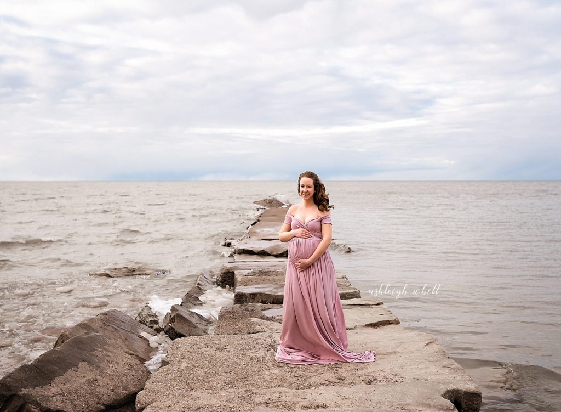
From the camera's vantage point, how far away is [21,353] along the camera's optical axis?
604cm

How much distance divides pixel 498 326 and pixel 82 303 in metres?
6.83

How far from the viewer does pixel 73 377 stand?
3.92 m

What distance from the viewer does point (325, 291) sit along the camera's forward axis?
444cm

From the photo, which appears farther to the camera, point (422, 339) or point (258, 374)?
point (422, 339)

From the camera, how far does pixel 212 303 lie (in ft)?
25.0

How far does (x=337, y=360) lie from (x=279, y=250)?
21.5ft

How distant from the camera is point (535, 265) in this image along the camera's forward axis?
11.7 metres

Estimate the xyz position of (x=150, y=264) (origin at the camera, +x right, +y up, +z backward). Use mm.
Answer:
(-3414, -1545, -12922)

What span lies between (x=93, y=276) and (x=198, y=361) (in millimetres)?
7708

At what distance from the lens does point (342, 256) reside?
13641 mm

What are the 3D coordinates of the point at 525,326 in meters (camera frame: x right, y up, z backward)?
(3.51, -1.73, -7.03)

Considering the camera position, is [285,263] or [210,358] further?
[285,263]

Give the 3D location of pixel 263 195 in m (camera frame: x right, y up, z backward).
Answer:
(-1.99, 1.20, -56.62)

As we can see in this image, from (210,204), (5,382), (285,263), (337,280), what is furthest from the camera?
(210,204)

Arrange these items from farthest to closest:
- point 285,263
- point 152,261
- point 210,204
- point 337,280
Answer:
1. point 210,204
2. point 152,261
3. point 285,263
4. point 337,280

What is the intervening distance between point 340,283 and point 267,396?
3973 millimetres

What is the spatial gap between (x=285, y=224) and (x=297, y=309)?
80cm

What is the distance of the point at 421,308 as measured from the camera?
8.02 m

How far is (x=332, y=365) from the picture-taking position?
4242 mm

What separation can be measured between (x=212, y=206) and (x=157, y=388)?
3502cm

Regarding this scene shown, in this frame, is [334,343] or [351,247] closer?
[334,343]

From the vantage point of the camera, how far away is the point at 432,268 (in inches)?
449
